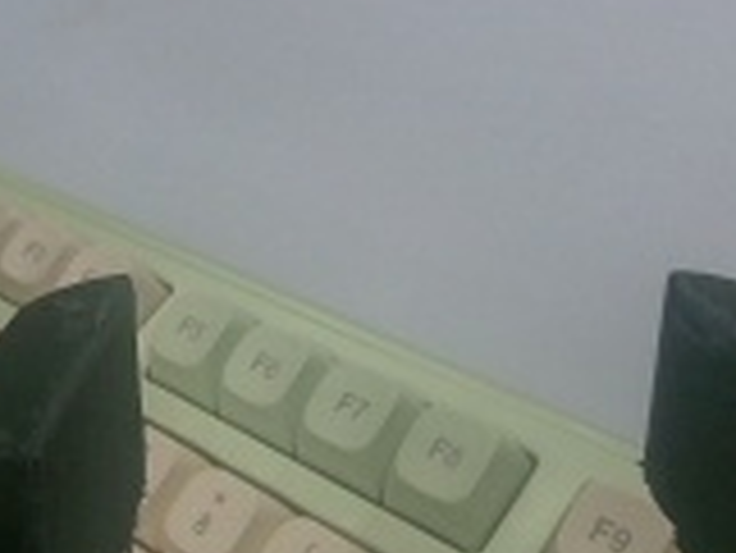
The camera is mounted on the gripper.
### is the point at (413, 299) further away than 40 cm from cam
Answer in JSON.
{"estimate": false}

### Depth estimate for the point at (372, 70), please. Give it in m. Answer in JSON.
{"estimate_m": 0.298}

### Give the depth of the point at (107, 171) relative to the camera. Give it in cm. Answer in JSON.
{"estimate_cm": 29.0}

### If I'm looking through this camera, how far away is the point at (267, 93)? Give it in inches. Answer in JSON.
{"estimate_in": 11.9}

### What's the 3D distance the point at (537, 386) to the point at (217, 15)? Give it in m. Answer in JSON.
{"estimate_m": 0.189}

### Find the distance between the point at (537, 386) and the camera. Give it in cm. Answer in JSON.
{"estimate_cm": 20.9}

